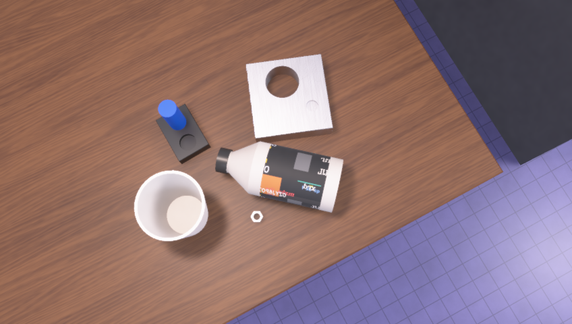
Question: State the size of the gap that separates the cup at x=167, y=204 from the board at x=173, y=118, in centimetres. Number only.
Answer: 3.6

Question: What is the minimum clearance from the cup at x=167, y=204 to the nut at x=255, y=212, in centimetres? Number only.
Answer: 5.2

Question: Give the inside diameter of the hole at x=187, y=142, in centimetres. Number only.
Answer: 2.1

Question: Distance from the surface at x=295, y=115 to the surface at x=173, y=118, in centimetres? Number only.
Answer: 14.5

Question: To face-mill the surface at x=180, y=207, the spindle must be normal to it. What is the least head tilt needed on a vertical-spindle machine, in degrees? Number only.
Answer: 0

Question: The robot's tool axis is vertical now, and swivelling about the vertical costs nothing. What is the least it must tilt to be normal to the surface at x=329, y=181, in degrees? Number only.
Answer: 6

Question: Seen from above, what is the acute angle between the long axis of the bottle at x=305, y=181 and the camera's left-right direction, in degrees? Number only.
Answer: 13

